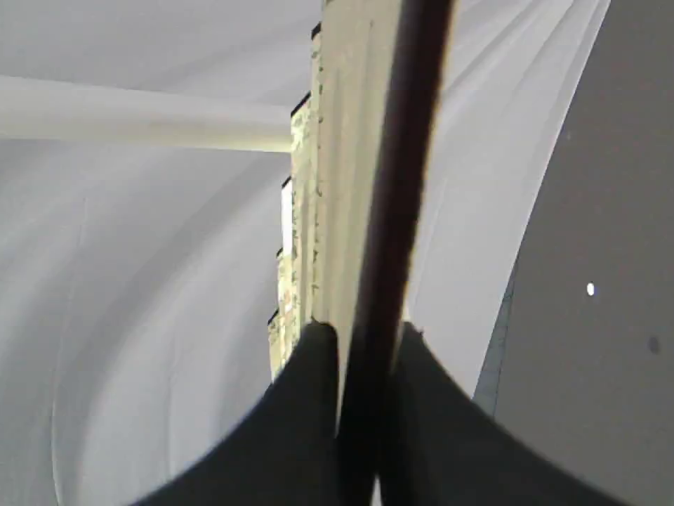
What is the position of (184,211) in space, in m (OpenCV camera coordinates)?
(-0.307, -0.085, 1.276)

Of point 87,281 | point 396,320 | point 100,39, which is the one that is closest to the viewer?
point 396,320

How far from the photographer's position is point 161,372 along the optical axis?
139.6cm

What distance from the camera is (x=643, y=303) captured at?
3.06 meters

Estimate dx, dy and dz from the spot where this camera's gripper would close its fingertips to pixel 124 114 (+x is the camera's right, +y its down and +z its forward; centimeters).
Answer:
(-10.7, -9.0, 18.5)

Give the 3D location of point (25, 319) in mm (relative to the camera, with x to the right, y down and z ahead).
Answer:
(-608, 128, 1263)

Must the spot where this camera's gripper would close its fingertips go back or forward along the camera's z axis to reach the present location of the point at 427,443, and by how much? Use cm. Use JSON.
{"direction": "back", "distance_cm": 4.6}

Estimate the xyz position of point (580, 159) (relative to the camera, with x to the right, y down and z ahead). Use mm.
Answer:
(1199, -459, 3093)

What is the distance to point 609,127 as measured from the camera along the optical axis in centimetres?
292.7

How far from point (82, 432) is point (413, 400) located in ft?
4.76

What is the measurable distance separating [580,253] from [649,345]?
536mm

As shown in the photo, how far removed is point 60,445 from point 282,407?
1.46m

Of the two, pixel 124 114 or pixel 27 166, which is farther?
pixel 27 166

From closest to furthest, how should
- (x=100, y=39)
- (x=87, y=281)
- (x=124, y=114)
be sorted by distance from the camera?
(x=124, y=114) < (x=100, y=39) < (x=87, y=281)

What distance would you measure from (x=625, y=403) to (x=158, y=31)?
119.58 inches

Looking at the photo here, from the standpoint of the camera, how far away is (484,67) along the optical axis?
3.986ft

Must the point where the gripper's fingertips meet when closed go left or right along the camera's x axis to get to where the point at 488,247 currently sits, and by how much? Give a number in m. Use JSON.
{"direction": "right", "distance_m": 0.342}

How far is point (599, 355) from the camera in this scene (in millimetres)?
3312

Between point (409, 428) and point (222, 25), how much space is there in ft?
3.72

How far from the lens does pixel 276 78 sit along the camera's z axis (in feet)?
3.86

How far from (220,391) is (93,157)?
599mm

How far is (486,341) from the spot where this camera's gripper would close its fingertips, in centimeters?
151.8

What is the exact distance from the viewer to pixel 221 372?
4.741ft

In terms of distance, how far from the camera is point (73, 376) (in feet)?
4.38

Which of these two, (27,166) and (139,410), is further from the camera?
(139,410)

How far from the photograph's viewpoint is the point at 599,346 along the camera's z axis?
3.30 m

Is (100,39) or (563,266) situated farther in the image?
(563,266)
